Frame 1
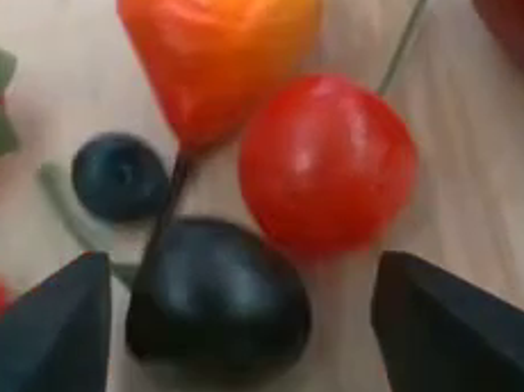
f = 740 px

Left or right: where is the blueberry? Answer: left
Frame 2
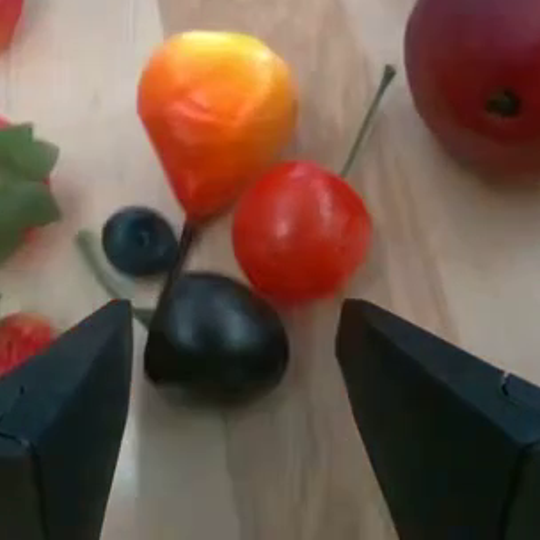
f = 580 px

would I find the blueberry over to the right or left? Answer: left
